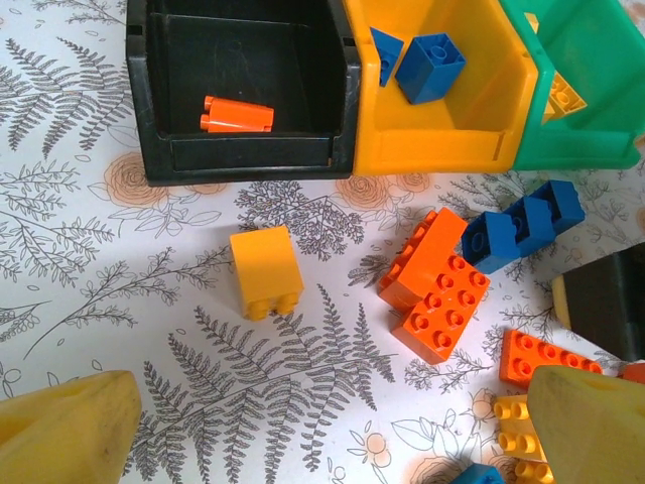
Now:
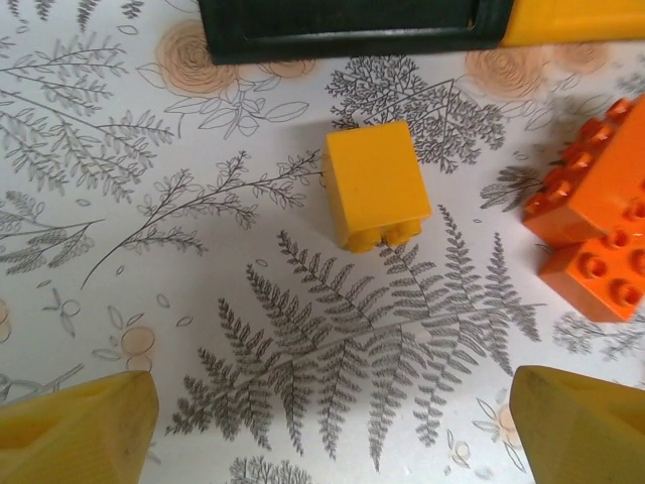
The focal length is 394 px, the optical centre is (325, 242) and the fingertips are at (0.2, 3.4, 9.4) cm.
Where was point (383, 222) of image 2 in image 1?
[269, 295]
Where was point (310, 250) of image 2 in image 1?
[220, 320]
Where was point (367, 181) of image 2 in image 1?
[258, 266]
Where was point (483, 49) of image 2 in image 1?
[343, 178]
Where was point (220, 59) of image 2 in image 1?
[154, 183]
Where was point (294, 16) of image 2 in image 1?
[208, 157]
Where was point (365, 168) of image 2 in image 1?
[257, 258]
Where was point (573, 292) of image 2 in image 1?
[415, 343]
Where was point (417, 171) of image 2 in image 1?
[294, 258]
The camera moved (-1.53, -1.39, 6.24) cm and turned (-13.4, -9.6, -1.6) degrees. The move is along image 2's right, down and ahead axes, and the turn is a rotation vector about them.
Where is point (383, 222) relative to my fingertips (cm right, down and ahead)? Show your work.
Same point in image 1: (269, 295)
Lens distortion: small
With the camera's turn undone = (269, 295) rotated by (13.4, 9.6, 1.6) degrees = (336, 201)
Disparity in x = 336 - 383 = -47 px
Pixels from centre = 336 - 325 = 11 px
Depth = (focal length * move right - pixels from centre * move ahead) / disparity = (394 * (-1.53) - 11 * 6.24) / (-47) = (-602.82 - 68.64) / (-47) = -671.46 / (-47) = 14.3 cm
Right of the camera = (x - centre x) * depth / focal length = (383 - 325) * 14.3 / 394 = 2.1 cm
Down from the camera = (y - centre y) * depth / focal length = (222 - 242) * 14.3 / 394 = -0.7 cm
From the fingertips = (right, down, depth) - fingertips = (2.1, -0.7, 14.3) - (0.2, 3.4, 9.4) = (1.9, -4.1, 4.9) cm
Between the fingers? no
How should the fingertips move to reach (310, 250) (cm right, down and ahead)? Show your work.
Same point in image 1: (220, 320)
Lens distortion: small
With the camera's turn undone = (220, 320) rotated by (13.4, 9.6, 1.6) degrees = (289, 224)
Disparity in y = 224 - 250 = -26 px
Pixels from centre = 224 - 242 = -18 px
Depth = (focal length * move down - pixels from centre * move ahead) / disparity = (394 * (-1.39) - (-18) * 6.24) / (-26) = (-547.66 - (-112.32)) / (-26) = -435.34 / (-26) = 16.7 cm
Right of the camera = (x - centre x) * depth / focal length = (310 - 325) * 16.7 / 394 = -0.6 cm
Down from the camera = (y - centre y) * depth / focal length = (250 - 242) * 16.7 / 394 = 0.3 cm
From the fingertips = (right, down, depth) - fingertips = (-0.6, 0.3, 16.7) - (0.2, 3.4, 9.4) = (-0.8, -3.1, 7.3) cm
Between the fingers? no
